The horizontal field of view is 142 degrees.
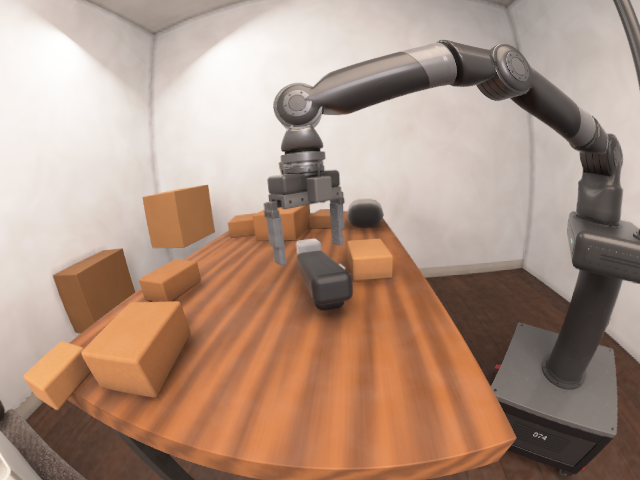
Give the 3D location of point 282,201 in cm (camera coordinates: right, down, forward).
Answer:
(-5.2, -5.4, 35.7)

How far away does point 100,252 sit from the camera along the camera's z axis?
52.84 inches

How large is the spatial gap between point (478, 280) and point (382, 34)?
2.133 meters

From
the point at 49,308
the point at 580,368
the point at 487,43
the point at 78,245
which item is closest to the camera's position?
the point at 580,368

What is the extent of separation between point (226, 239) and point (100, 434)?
1.132m

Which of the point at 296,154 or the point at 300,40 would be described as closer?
the point at 296,154

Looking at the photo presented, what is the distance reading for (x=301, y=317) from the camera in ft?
1.274

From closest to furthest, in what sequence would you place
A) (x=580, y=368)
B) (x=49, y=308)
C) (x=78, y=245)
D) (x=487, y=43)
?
(x=580, y=368) → (x=49, y=308) → (x=78, y=245) → (x=487, y=43)

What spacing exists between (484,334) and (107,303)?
226.8 centimetres

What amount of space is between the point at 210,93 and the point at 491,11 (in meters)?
2.625

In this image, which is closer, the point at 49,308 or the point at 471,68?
the point at 471,68

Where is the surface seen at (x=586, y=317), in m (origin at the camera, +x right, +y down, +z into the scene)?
(0.753, 0.219, 0.427)

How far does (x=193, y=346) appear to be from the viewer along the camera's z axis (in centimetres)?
31.8

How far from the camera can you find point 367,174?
1.863 metres

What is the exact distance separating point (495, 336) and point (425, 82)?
1450mm

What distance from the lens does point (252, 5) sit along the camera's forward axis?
1502mm

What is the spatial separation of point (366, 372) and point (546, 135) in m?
2.333

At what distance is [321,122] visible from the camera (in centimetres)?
178.1

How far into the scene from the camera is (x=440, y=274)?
2.034 meters

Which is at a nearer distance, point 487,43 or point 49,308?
point 49,308

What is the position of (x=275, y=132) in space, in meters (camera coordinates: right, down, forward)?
(-0.337, -0.815, 1.828)

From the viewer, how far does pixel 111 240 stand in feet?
4.859

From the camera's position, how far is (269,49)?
1630 millimetres
